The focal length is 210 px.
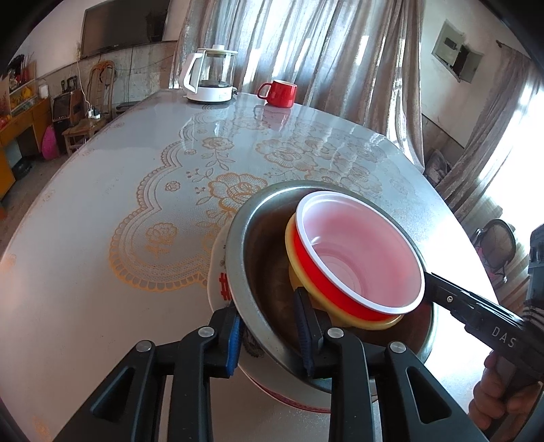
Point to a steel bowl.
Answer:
[268,271]

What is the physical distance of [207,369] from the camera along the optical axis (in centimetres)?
6.2

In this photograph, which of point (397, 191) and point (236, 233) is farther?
point (397, 191)

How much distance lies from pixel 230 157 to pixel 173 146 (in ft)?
0.337

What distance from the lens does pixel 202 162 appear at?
28.4cm

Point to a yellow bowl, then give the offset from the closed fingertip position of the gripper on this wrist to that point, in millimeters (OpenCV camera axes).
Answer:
(367, 322), offset (55, 14, -29)

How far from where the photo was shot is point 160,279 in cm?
16.2

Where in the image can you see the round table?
[102,271]

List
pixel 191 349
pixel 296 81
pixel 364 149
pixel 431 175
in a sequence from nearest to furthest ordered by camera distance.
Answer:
pixel 191 349
pixel 364 149
pixel 296 81
pixel 431 175

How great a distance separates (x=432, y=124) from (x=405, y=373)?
9.479 feet

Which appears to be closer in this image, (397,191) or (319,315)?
(319,315)

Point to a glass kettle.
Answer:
[210, 78]

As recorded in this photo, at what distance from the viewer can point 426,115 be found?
63.16 inches

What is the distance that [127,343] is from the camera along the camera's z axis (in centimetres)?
11.9

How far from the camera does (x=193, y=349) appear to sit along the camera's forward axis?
0.066 m

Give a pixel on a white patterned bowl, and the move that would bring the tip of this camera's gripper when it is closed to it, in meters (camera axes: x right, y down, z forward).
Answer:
(218, 269), offset (-0.035, -0.013, 0.008)

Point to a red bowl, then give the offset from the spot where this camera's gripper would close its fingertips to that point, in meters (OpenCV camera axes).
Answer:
(329, 285), offset (0.030, -0.010, -0.031)

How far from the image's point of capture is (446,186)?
1.702m

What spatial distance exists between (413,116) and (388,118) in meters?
0.360

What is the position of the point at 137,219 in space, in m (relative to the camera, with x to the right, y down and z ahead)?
(-0.143, -0.019, 0.194)

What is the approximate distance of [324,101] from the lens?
151.9 centimetres

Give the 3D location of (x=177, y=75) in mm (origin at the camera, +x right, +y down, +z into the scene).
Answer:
(-773, -1345, 1231)

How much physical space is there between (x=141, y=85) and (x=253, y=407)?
224.7 centimetres
